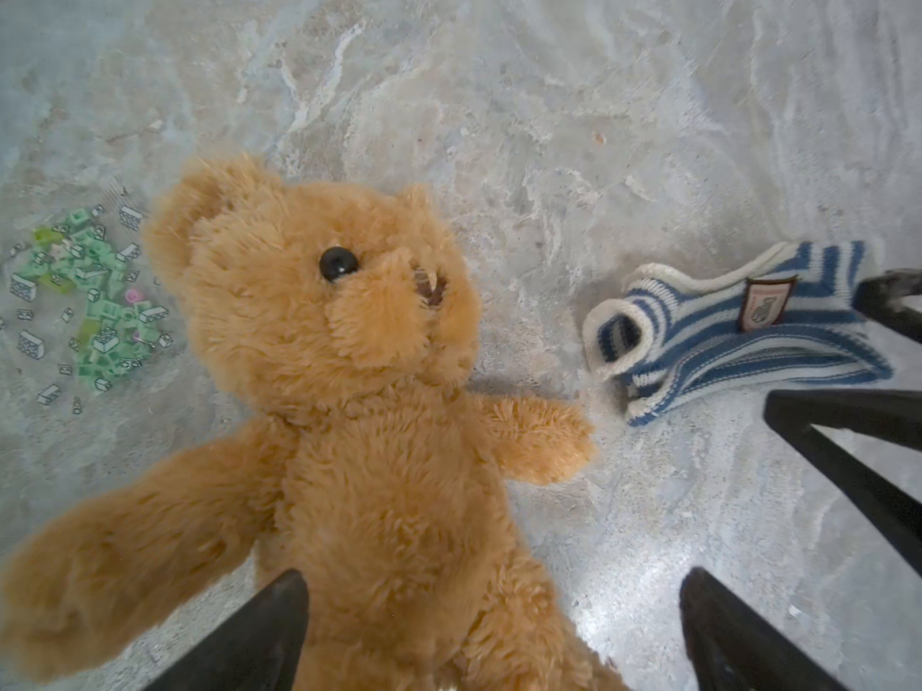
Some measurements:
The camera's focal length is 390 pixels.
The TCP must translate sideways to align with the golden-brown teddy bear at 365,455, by 0.045 meters to the left.
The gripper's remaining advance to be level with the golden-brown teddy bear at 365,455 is 0.051 meters.
